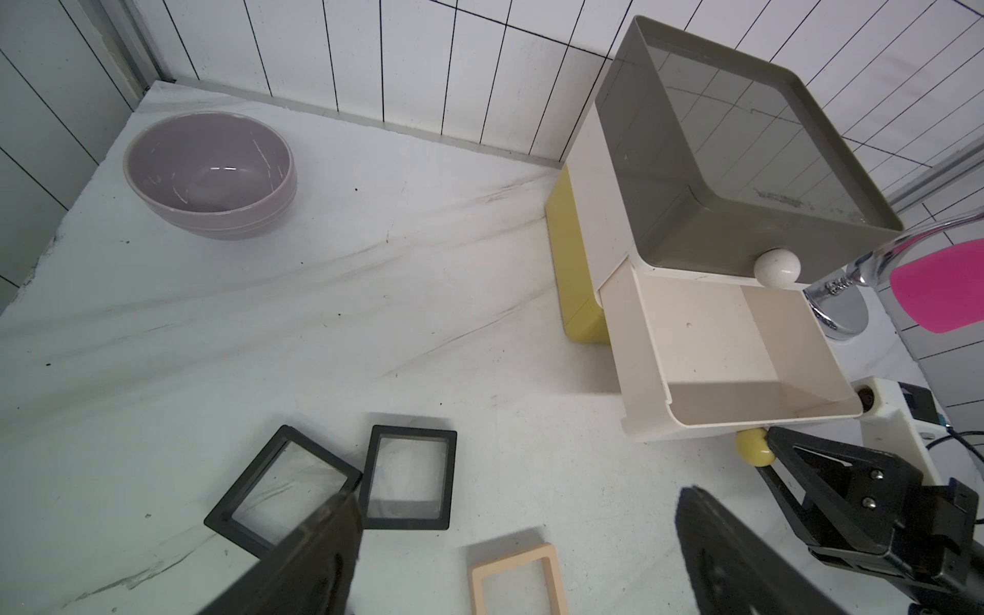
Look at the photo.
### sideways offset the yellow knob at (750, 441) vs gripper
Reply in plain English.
The TCP must translate sideways to align with the yellow knob at (750, 441), by 0.195 meters right.

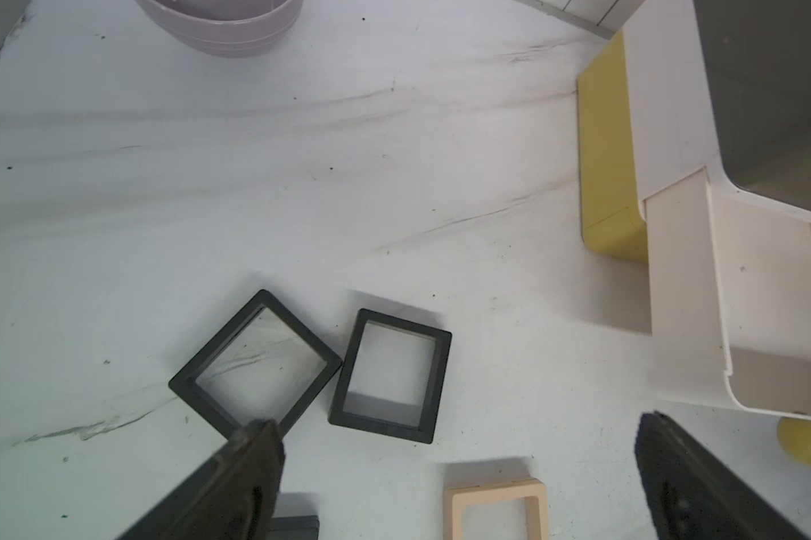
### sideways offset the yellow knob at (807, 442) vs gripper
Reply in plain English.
The TCP must translate sideways to align with the yellow knob at (807, 442), by 0.315 meters right.

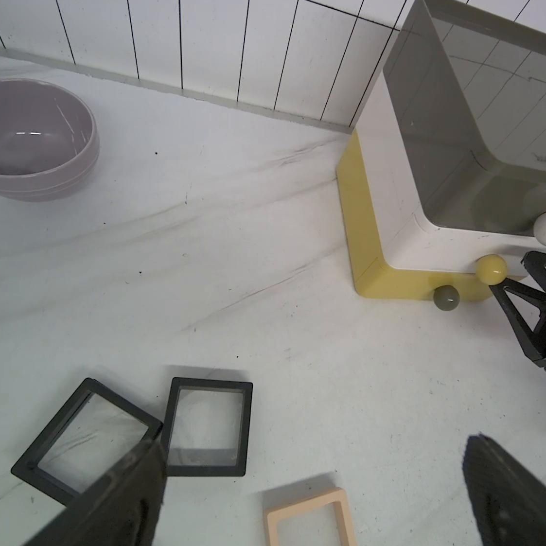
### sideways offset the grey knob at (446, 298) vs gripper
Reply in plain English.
The TCP must translate sideways to align with the grey knob at (446, 298), by 0.161 meters right.

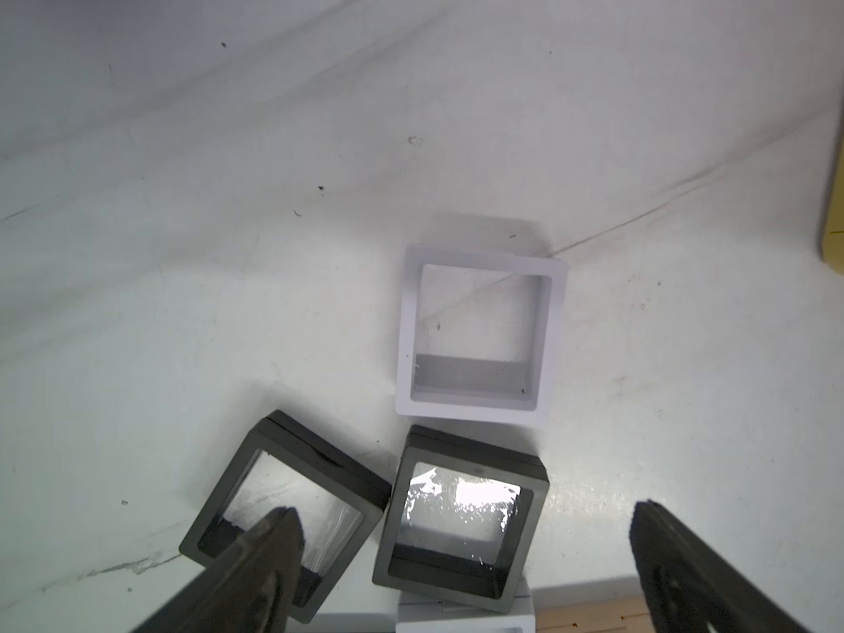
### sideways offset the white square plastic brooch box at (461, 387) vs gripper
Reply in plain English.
The TCP must translate sideways to align with the white square plastic brooch box at (461, 387), by 0.003 meters right.

